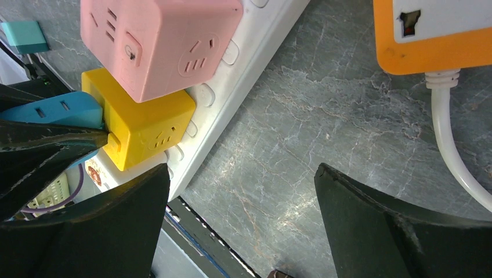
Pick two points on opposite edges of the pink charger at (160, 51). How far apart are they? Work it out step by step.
Physical size ≈ 7.8 cm
Edge pixels: (91, 51), (224, 51)
Apparent size = 224 − 91 = 133 px
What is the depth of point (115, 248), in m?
0.086
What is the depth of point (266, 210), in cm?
25.9
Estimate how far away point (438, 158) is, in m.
0.147
